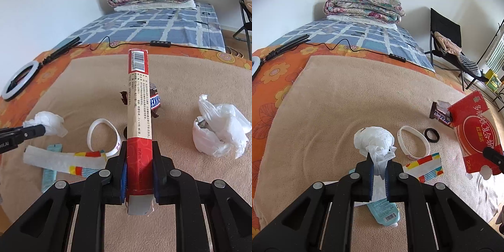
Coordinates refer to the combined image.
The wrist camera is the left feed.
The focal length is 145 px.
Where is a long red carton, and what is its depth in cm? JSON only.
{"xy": [139, 102], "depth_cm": 11.3}
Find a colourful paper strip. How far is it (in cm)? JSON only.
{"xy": [65, 161], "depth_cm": 19.9}
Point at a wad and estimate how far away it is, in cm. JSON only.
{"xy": [49, 123], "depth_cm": 19.8}
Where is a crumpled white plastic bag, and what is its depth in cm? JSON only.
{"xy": [220, 133], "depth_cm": 16.8}
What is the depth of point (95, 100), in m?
0.305
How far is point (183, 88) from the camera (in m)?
0.286
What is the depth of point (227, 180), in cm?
16.2
